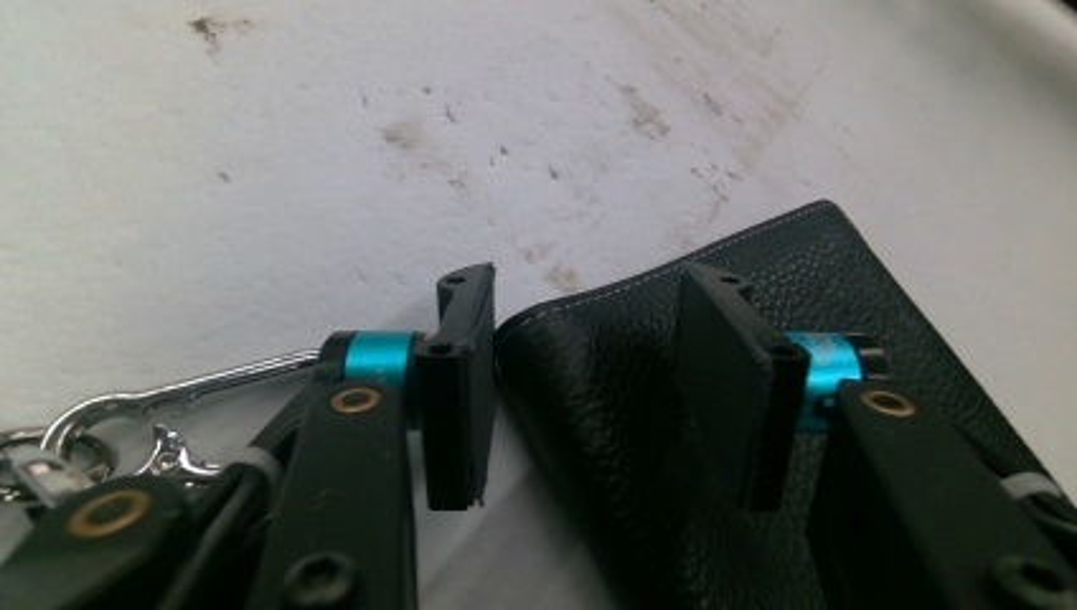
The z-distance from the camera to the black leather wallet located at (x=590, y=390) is 4 inches.
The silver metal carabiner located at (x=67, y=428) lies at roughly 3 inches from the camera.
